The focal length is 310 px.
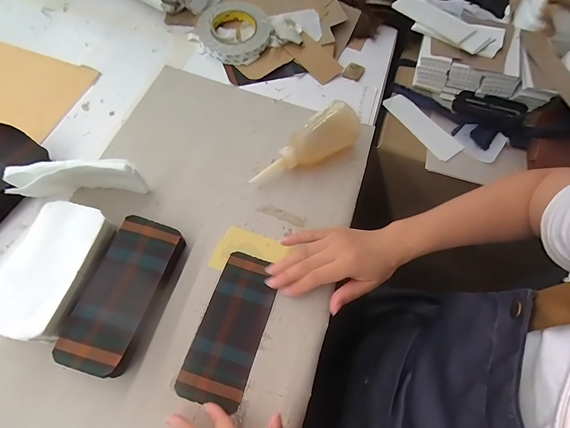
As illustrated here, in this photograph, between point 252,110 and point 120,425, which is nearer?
point 120,425

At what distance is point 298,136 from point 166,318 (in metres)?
0.280

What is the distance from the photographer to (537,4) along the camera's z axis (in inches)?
25.64

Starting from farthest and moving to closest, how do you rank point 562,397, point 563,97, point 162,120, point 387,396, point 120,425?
point 563,97 > point 162,120 > point 387,396 > point 120,425 > point 562,397

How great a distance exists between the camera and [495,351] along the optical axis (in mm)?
255

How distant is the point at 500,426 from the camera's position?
0.711ft

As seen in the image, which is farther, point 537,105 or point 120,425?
point 537,105

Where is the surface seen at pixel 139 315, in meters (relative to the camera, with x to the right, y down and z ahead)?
(-0.157, 0.109, 0.333)

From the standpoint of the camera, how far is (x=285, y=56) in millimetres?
548

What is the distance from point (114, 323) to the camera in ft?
1.066

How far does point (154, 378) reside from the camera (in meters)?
0.330

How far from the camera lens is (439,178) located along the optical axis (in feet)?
1.677

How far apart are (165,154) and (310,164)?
21.3 centimetres

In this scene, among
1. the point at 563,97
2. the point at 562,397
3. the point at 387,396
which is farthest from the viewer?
the point at 563,97

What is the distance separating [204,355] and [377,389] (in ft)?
0.730

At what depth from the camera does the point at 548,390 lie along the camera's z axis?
21.7cm

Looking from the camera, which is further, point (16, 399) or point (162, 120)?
point (162, 120)

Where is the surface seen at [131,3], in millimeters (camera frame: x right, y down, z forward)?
(-283, -389, 571)

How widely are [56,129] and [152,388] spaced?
1.273 ft

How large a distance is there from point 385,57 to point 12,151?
0.605 m

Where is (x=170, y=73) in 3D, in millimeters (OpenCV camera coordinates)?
(-192, -236, 520)

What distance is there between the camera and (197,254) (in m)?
0.390

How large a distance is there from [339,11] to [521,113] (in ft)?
1.205
